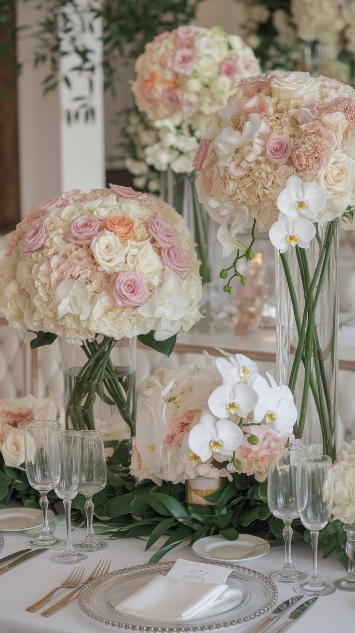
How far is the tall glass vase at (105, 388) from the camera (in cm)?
322.5
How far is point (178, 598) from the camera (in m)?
2.670
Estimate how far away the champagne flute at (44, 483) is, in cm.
297.4
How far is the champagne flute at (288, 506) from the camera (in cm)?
276.7
